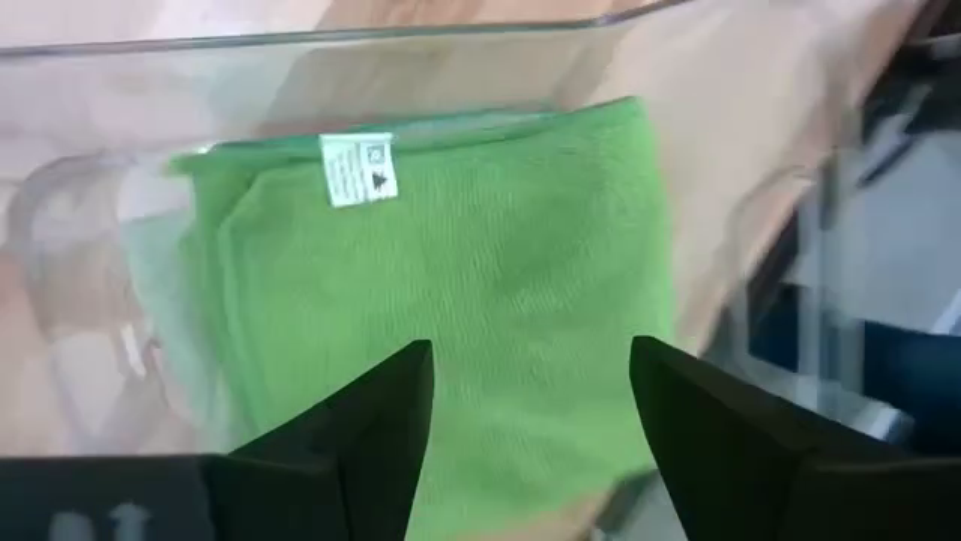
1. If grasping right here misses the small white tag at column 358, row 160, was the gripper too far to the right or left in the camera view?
right
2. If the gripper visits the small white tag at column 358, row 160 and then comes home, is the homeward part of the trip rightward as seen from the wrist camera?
yes
